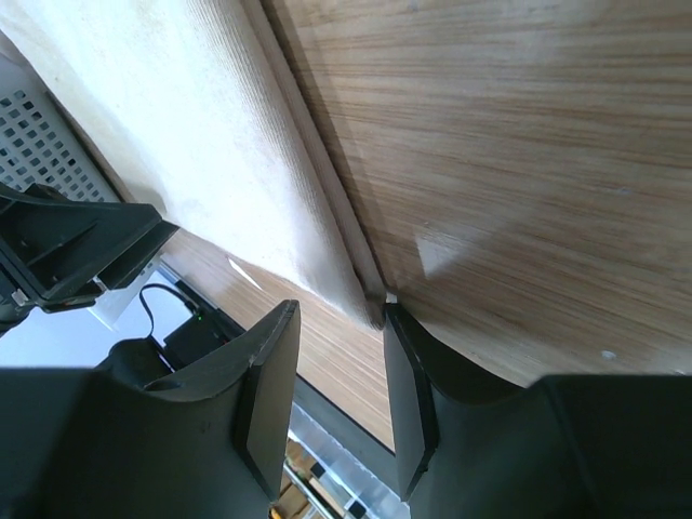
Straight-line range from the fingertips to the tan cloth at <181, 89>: 8.9 centimetres.
